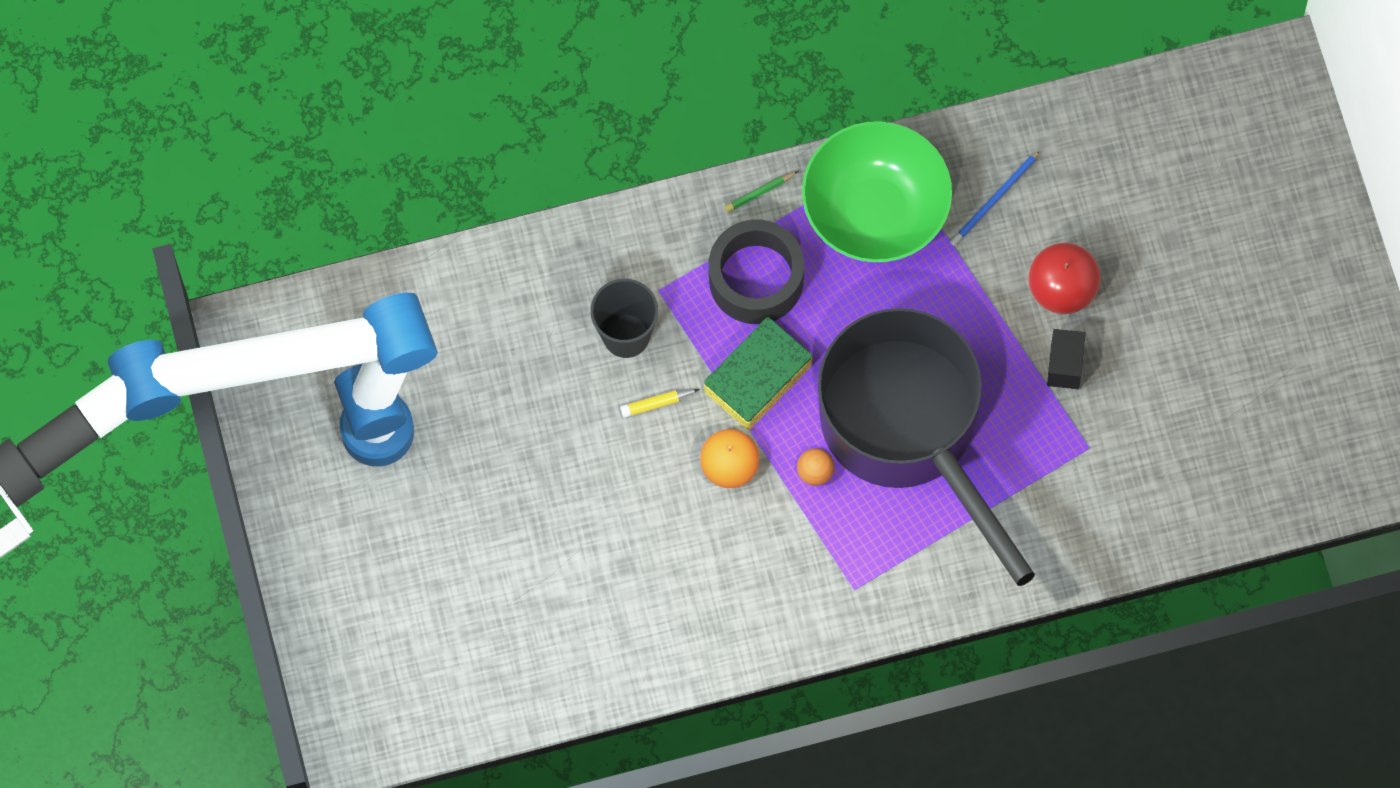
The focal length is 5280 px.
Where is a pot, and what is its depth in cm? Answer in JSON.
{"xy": [908, 411], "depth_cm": 557.1}
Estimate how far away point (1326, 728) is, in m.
5.678
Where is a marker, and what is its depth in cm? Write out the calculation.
Location: (655, 402)
Edge pixels: (621, 412), (699, 389)
Size in pixels = √((699 - 621)² + (412 - 389)²) = 81 px
True size ≈ 8.6 cm
Depth = focal length · true size / size in pixels = 5280 · 8.6 / 81 = 560.6 cm
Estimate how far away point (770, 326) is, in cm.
556.9
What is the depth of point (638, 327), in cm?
560.6
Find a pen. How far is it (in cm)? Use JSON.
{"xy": [994, 199], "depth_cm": 564.0}
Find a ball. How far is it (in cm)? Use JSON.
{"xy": [815, 467], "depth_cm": 551.6}
